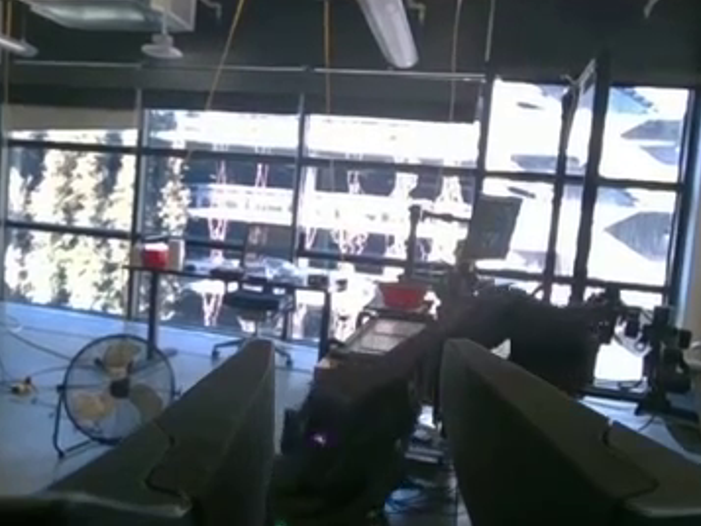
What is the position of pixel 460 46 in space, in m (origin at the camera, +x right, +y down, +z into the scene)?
(0.764, -1.525, 4.500)

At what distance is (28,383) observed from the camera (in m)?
3.674

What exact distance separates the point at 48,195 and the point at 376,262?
268.8cm

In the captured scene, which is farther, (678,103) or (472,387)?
(678,103)

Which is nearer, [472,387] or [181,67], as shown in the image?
[472,387]

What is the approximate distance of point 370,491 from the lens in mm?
510

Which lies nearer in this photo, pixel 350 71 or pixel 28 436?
pixel 28 436

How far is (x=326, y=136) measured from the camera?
4.596 meters

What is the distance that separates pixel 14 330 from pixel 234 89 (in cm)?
242.7

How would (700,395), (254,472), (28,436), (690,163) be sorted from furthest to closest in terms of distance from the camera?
(690,163), (28,436), (700,395), (254,472)

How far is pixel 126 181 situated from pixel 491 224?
2936 mm

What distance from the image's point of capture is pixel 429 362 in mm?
531

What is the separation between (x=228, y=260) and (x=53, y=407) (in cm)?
167.4

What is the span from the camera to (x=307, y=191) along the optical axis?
4.625 meters

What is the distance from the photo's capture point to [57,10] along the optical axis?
4.617 meters

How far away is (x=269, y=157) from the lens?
4.660 meters

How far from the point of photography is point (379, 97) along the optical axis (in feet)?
14.869

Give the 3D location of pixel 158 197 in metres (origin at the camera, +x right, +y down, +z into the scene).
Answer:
(-1.483, -0.506, 4.796)

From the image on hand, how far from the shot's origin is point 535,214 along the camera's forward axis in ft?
12.718

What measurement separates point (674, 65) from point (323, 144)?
2.396 meters

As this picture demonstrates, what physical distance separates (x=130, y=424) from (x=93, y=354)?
418mm

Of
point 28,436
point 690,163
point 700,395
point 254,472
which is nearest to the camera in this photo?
point 254,472

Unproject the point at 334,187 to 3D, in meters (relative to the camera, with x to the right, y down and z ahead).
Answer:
(-0.122, -0.545, 4.585)
